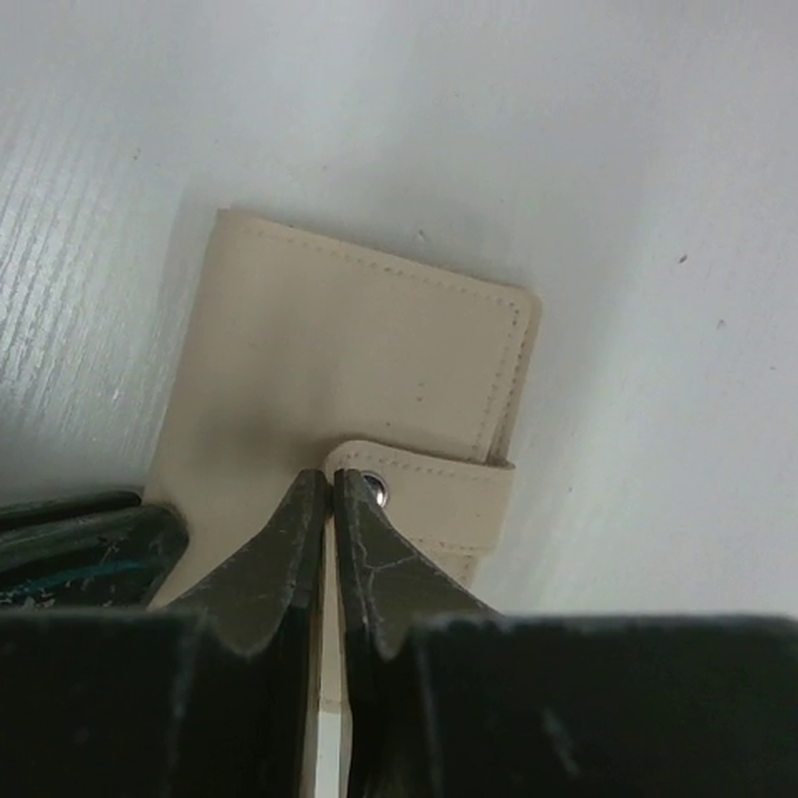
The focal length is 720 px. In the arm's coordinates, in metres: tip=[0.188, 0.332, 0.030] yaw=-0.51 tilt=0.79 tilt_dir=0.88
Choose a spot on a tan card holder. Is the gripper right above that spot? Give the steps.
Tan card holder: at (356, 349)
Going straight down, the gripper lands at: (312, 462)
Offset right in the image: about 0.008 m
Offset up in the image: about 0.027 m
Image right, in the arm's axes = (cos(yaw), sin(yaw)) = (cos(-0.51), sin(-0.51)) = (0.873, -0.488)
Image up, in the arm's axes = (-sin(yaw), cos(yaw)) = (0.488, 0.873)
Move = offset right * image right + offset up * image up = 0.008 * (0.873, -0.488) + 0.027 * (0.488, 0.873) = (0.020, 0.020) m
Goal = tip + move = (0.188, 0.332) + (0.020, 0.020) = (0.208, 0.352) m
Distance to move = sqrt(0.020^2 + 0.020^2) = 0.028 m
Lined up (within 0.02 m)? 0.028 >= 0.02, so no
